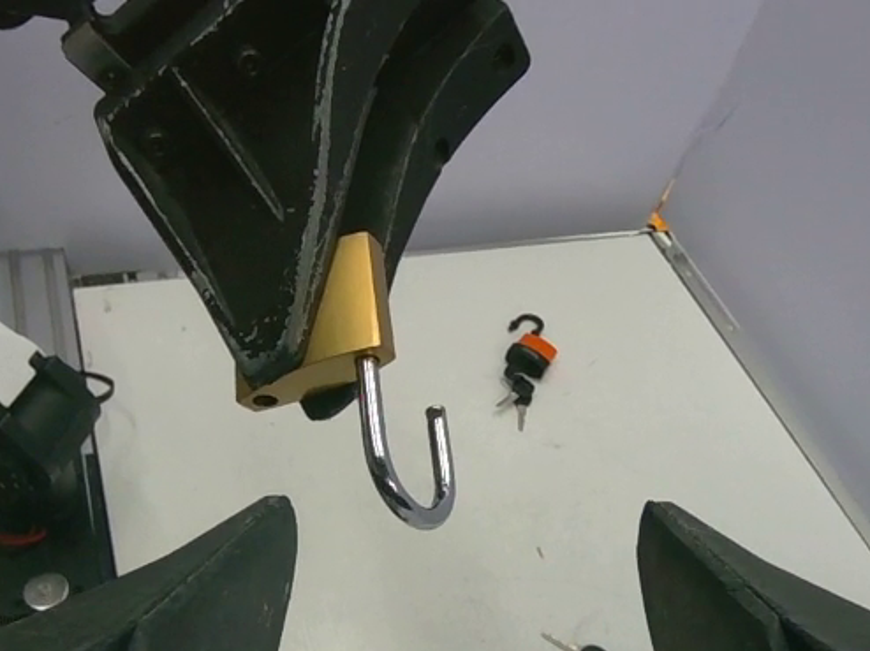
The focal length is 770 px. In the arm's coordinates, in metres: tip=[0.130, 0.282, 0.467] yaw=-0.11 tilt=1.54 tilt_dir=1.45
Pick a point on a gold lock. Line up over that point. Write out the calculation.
Gold lock: pixel (347, 335)
Spot straight below the gripper: below the image
Error right in the image ≈ -0.027 m
Error up in the image ≈ 0.035 m
Image right, in the arm's axes = (cos(yaw), sin(yaw)) = (cos(-0.11), sin(-0.11)) = (0.994, -0.110)
Image up, in the arm's axes = (-sin(yaw), cos(yaw)) = (0.110, 0.994)
Move = error right × image right + error up × image up = -0.027 × (0.994, -0.110) + 0.035 × (0.110, 0.994) = (-0.023, 0.038) m
New position = tip + move = (0.130, 0.282) + (-0.023, 0.038) = (0.107, 0.320) m
Distance to move = √((-0.023)² + 0.038²) = 0.044 m
Lined up to begin with (within 0.02 m)? 0.044 ≥ 0.02, so no
